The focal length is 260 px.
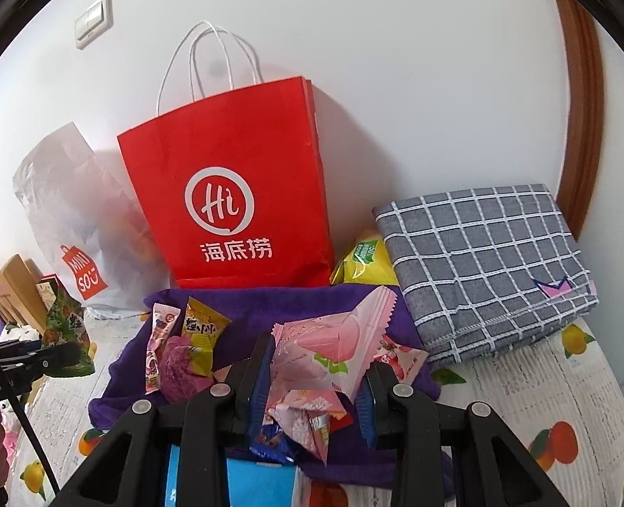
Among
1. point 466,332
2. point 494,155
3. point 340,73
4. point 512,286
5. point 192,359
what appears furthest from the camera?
point 494,155

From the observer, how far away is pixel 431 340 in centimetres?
23.2

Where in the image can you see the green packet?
[66, 324]

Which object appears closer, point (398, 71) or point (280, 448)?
point (280, 448)

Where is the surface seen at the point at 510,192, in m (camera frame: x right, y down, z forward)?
(0.310, -0.102, 0.323)

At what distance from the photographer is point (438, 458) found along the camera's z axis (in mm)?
43

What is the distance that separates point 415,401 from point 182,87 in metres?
0.42

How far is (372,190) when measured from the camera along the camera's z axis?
372 mm

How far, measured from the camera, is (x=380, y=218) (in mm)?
347

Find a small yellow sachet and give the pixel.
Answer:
(201, 333)

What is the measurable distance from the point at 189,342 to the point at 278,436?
0.12 m

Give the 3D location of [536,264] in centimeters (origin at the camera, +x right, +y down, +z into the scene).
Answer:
(32.2, 0.8, 27.8)

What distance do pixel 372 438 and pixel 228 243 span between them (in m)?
0.28

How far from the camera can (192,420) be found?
2.19 inches

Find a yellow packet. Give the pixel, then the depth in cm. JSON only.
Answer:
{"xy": [365, 264], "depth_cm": 32.6}

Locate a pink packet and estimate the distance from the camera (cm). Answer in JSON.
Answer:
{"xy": [328, 346], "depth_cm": 10.1}

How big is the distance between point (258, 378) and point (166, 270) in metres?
0.36

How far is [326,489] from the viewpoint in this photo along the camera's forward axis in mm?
150

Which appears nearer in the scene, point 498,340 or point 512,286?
point 498,340

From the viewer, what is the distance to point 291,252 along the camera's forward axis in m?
0.31

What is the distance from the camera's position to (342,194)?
1.240 ft
